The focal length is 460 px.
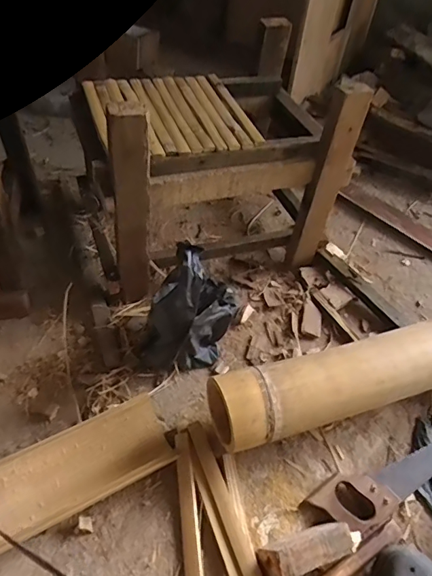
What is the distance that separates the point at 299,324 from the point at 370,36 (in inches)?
48.45

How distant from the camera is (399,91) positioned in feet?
5.160

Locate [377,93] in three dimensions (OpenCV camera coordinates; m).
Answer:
(0.535, -0.645, 1.510)

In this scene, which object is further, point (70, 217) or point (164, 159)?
point (70, 217)

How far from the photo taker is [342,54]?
160.8 centimetres

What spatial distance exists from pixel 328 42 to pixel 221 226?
762mm

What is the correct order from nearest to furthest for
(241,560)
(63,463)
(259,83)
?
(241,560) → (63,463) → (259,83)

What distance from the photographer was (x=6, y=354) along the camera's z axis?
845 millimetres

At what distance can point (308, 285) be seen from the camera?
3.321 feet

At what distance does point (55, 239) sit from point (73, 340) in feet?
0.935

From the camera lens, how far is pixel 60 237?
1050mm

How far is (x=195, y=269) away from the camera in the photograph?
69.5 cm

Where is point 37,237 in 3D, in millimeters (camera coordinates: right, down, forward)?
(-412, -117, 1052)

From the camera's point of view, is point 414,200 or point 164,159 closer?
point 164,159

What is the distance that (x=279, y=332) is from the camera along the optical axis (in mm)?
933

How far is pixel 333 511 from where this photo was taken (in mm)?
705

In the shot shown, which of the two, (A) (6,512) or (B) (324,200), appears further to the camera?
(B) (324,200)

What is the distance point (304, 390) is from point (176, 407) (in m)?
0.239

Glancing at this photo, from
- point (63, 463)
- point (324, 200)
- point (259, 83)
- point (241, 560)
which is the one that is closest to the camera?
point (241, 560)

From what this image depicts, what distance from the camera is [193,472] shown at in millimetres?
710

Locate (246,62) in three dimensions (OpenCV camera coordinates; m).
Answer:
(0.107, -0.784, 1.580)

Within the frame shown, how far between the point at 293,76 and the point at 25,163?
858 mm

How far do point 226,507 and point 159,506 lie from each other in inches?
4.00
